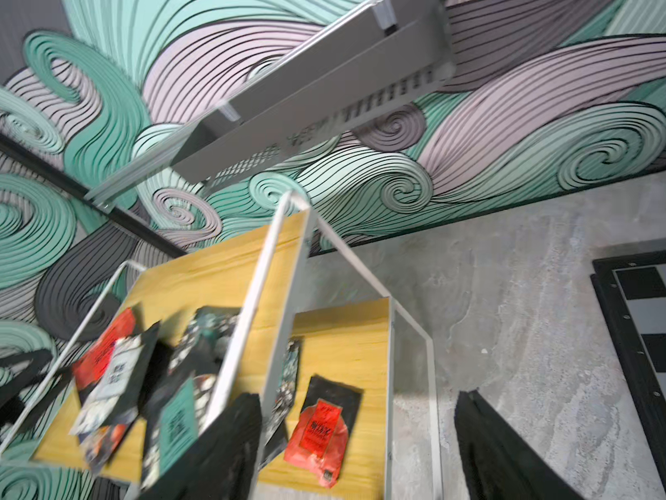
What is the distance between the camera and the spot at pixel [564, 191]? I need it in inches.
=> 18.5 inches
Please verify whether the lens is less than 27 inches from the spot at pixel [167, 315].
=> yes
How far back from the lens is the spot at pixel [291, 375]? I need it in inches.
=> 15.3 inches
